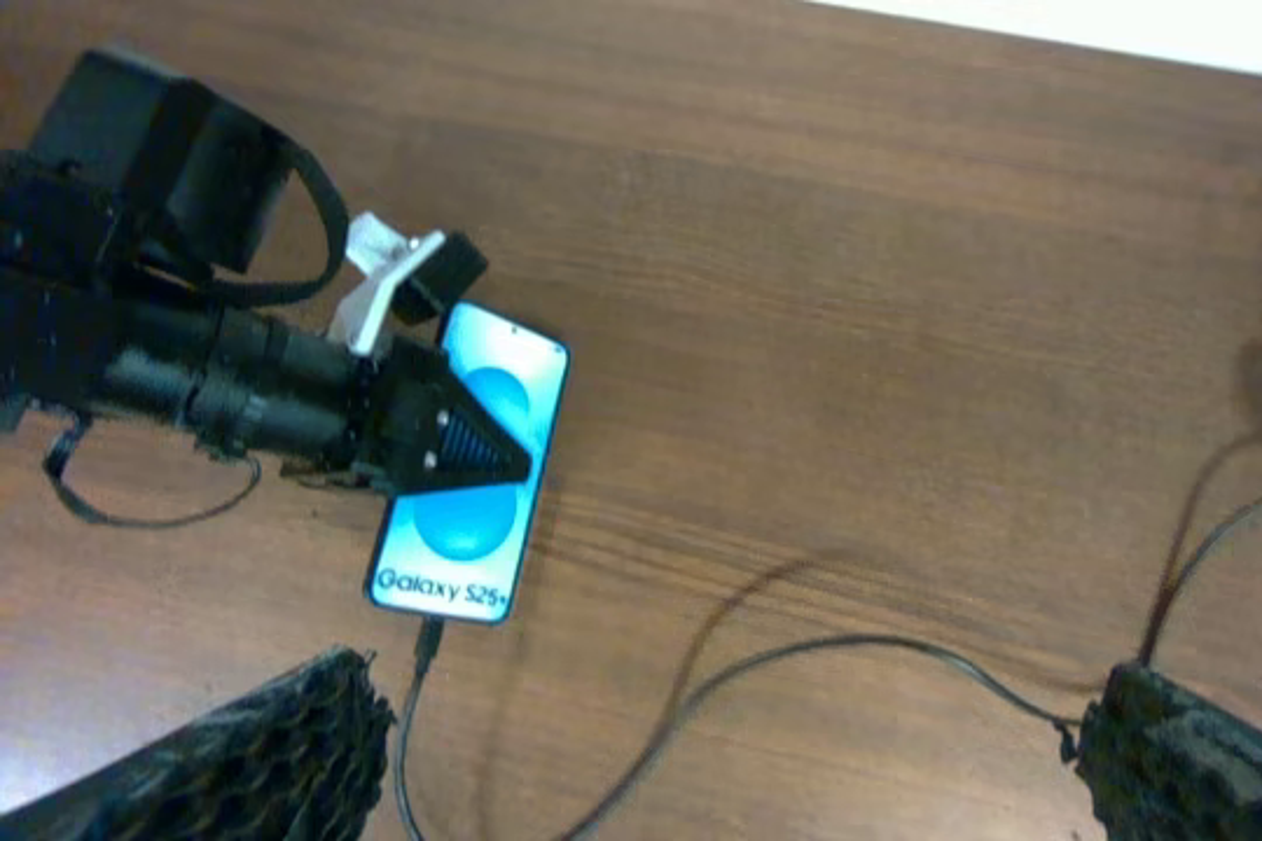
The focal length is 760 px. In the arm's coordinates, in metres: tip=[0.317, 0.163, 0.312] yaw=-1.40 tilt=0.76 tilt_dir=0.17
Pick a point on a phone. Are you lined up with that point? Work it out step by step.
Phone: at (454, 533)
Where the gripper would land if lowered vertically: (742, 681)
Gap right in the image ≈ -0.148 m
Gap up in the image ≈ 0.070 m
Image right, in the arm's axes = (cos(yaw), sin(yaw)) = (cos(-1.40), sin(-1.40)) = (0.170, -0.985)
Image up, in the arm's axes = (-sin(yaw), cos(yaw)) = (0.985, 0.170)
Move = gap right × image right + gap up × image up = -0.148 × (0.170, -0.985) + 0.070 × (0.985, 0.170) = (0.044, 0.158) m
New position = tip + move = (0.317, 0.163) + (0.044, 0.158) = (0.361, 0.321) m
Length of the move = √(0.044² + 0.158²) = 0.164 m
Lined up (within 0.02 m)? 0.164 ≥ 0.02, so no
